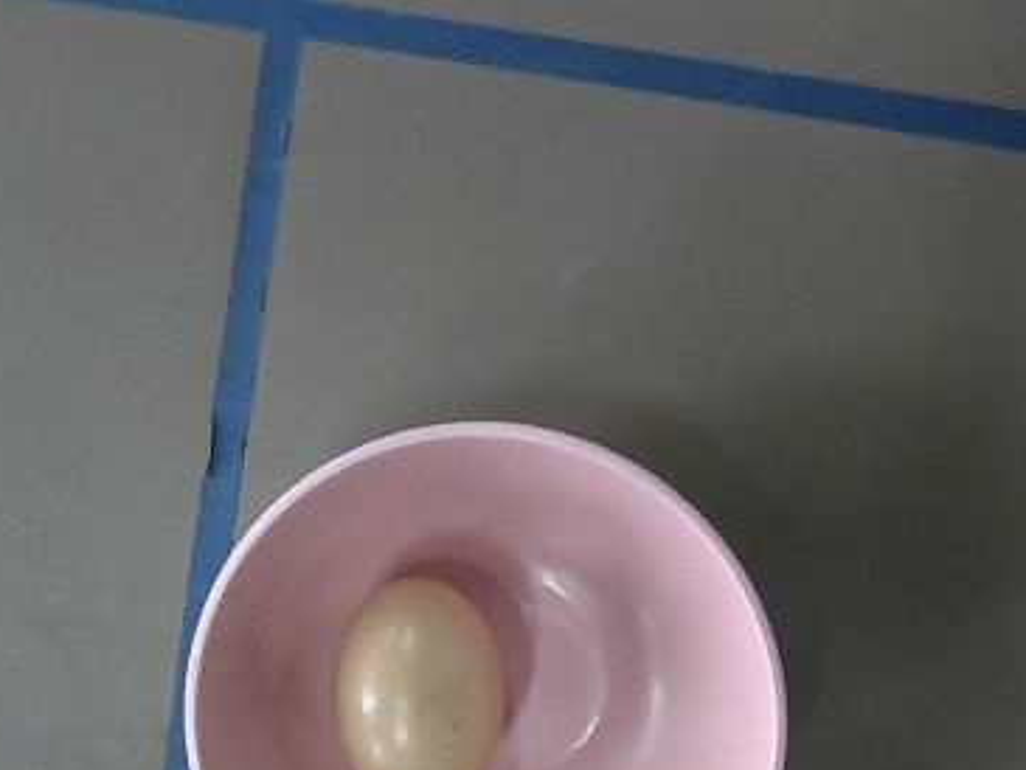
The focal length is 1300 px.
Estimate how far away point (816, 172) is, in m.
0.33
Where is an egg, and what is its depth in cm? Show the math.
Pixel: (420, 681)
Endpoints: (333, 696), (504, 696)
Size in the image = 504 - 333 = 171 px
Actual size ~ 4.3 cm
Depth = focal length * actual size / size in the image = 1300 * 4.3 / 171 = 32.7 cm
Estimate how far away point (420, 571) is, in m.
0.33
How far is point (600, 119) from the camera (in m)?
0.33
